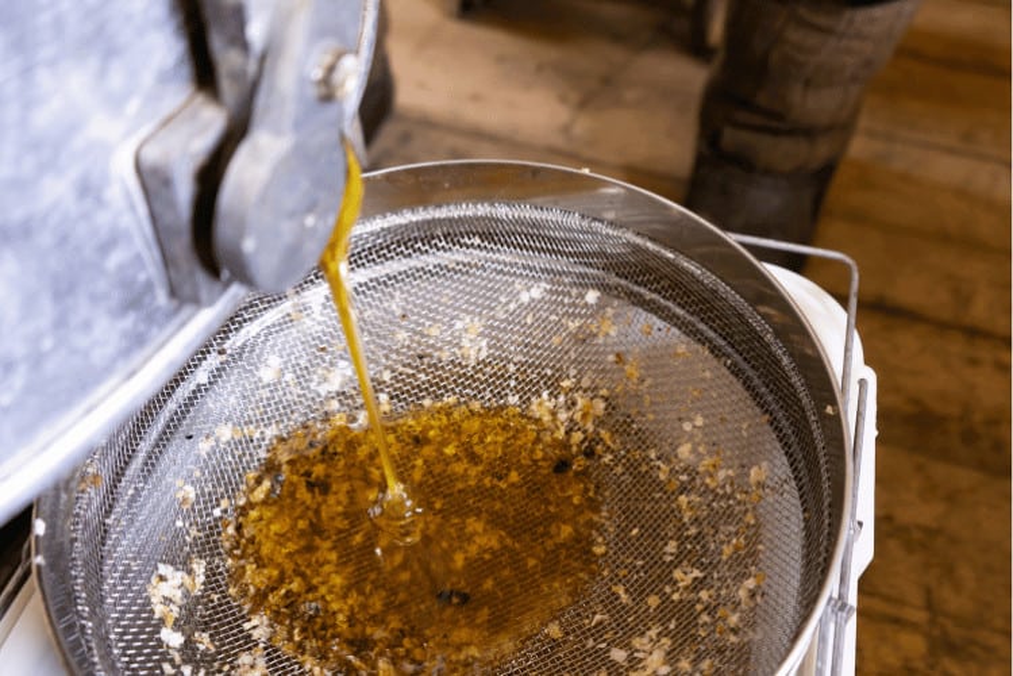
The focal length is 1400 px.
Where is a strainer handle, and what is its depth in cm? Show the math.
Pixel: (850, 302)
Edge pixels: (790, 242), (850, 406)
Apparent size = √((850 - 790)² + (406 - 242)²) = 175 px
Actual size ≈ 5.8 cm
Depth = focal length × actual size / apparent size = 1400 × 5.8 / 175 = 46.4 cm
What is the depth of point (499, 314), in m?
0.513
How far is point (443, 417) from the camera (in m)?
0.502
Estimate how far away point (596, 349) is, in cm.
51.0
